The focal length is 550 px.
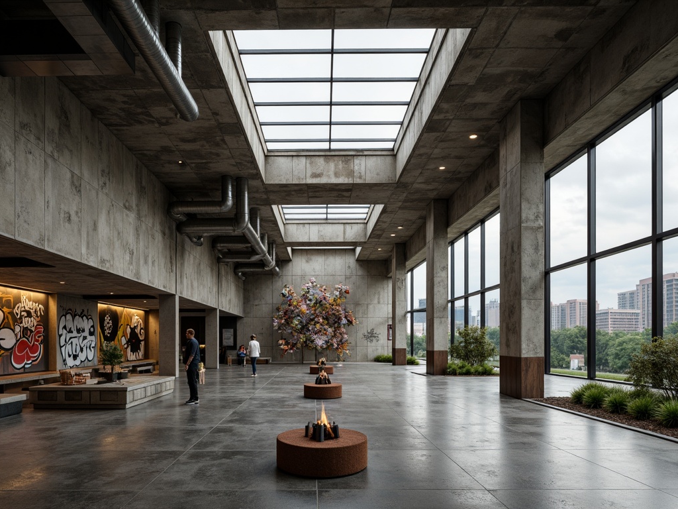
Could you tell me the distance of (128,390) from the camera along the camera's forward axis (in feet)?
37.1

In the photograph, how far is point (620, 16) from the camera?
952 cm

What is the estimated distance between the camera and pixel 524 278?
12.6 metres

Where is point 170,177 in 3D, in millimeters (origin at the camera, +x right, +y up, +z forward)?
(-5452, 2471, 17355)

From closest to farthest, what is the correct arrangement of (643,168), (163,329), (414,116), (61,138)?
1. (61,138)
2. (643,168)
3. (414,116)
4. (163,329)

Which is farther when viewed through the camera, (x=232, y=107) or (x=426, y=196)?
(x=426, y=196)

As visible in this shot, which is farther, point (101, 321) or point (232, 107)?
point (101, 321)

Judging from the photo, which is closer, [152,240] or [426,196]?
[152,240]

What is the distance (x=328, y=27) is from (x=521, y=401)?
346 inches

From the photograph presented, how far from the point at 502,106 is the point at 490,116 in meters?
0.62

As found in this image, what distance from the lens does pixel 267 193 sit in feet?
64.9

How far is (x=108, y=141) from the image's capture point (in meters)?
13.0

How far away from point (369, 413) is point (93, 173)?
7963mm

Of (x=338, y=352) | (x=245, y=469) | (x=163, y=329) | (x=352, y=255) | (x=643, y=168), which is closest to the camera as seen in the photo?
(x=245, y=469)

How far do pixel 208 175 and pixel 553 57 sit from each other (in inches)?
417

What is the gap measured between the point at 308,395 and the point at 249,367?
1715 centimetres

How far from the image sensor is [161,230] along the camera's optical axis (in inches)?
681

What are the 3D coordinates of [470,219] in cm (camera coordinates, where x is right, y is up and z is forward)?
(527, 140, 2230)

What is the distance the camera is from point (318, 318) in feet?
91.1

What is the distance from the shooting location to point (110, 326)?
24.8 metres

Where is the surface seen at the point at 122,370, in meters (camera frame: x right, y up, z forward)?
(-6.16, -3.30, 15.17)

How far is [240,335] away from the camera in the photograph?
36.5 metres

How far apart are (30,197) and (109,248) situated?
3.70 metres
